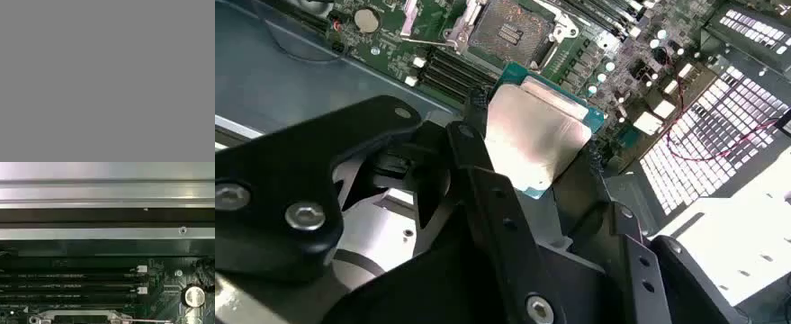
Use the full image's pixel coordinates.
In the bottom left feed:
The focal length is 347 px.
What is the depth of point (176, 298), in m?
0.346
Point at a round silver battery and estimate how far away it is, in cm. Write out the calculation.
Pixel: (194, 294)
Edges: (194, 285), (194, 308)
Size in the image = 308 - 285 = 23 px
True size ≈ 2.2 cm
Distance from the camera = focal length × true size / size in the image = 347 × 2.2 / 23 = 33.2 cm
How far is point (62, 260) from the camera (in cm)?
35.0
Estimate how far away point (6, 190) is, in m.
0.377
